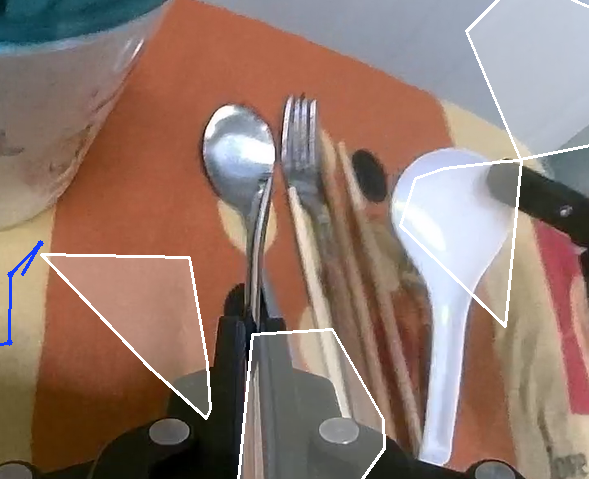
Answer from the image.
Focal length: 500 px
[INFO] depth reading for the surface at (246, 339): 11.7 cm.
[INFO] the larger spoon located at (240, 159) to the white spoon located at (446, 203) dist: 9.7 cm.
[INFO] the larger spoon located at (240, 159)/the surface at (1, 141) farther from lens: The larger spoon located at (240, 159).
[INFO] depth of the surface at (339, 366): 22.7 cm.
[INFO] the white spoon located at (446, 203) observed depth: 20.6 cm.
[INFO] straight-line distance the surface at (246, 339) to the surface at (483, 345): 21.6 cm.
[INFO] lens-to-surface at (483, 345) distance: 28.7 cm.
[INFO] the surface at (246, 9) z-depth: 60.4 cm.
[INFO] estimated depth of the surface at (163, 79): 25.2 cm.
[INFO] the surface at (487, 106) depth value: 78.8 cm.
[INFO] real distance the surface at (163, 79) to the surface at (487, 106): 68.1 cm.
